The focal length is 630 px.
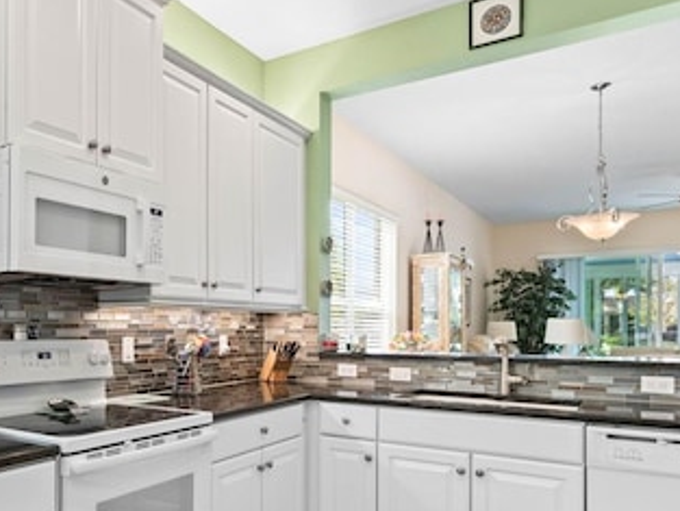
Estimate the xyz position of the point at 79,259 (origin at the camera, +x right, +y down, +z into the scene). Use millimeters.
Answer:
(-892, 10, 2049)

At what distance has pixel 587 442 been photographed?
8.81 feet

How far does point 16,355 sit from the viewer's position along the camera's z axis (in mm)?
2087

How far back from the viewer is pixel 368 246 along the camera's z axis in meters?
5.62

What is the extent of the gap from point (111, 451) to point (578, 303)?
801 cm

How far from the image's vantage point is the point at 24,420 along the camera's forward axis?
77.1 inches

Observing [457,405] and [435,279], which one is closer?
[457,405]

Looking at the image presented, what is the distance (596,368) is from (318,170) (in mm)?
1817

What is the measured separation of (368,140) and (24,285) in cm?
374

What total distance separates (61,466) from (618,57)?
4131mm

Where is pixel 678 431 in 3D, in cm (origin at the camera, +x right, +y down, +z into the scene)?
(119, 66, 257)

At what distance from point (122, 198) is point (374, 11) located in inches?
78.1

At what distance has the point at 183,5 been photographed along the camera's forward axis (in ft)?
11.0

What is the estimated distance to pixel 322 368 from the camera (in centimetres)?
377

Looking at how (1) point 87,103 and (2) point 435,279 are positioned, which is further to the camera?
(2) point 435,279

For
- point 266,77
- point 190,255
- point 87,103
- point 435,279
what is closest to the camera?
point 87,103

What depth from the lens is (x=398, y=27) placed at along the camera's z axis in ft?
12.4

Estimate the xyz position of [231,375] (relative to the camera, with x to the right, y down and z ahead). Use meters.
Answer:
(-0.63, 0.70, 3.58)

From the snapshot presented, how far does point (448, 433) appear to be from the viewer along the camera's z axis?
2875mm

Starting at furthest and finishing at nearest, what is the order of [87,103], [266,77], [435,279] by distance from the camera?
[435,279], [266,77], [87,103]

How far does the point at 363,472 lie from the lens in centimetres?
301

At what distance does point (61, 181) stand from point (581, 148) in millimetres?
5197

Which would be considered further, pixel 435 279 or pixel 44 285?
pixel 435 279
